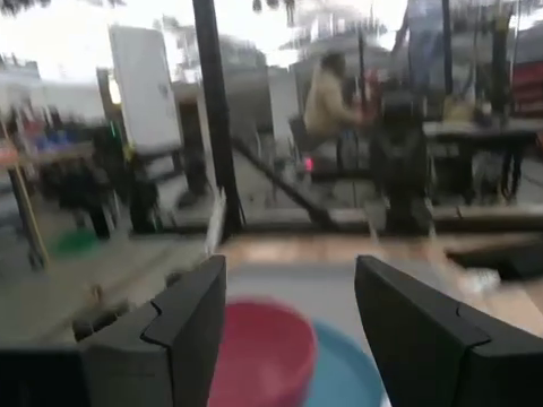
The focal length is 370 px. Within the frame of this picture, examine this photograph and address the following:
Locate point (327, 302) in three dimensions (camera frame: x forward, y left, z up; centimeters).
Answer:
(50.9, -7.6, -13.6)

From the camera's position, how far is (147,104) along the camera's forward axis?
3.715m

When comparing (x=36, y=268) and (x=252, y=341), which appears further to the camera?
(x=36, y=268)

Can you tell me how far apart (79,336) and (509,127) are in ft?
4.151

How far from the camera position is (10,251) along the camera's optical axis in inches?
134.64

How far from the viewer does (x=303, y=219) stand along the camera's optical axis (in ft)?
2.748

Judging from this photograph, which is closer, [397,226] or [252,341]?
[252,341]

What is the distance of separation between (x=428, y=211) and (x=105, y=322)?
612 mm

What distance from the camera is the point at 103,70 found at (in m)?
3.741

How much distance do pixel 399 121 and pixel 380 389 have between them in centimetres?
41.3

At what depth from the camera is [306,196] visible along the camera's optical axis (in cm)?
77.7

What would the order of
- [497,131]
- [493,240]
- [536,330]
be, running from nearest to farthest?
1. [536,330]
2. [493,240]
3. [497,131]

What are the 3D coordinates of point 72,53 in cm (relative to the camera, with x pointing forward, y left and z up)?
(362.6, 202.1, 152.4)

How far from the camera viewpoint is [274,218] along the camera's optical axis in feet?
2.845

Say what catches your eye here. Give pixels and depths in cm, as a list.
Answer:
- bowl (257,351): 35.4 cm

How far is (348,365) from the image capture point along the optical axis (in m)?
0.362

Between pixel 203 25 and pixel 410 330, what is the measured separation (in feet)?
2.539

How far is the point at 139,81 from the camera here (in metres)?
3.651
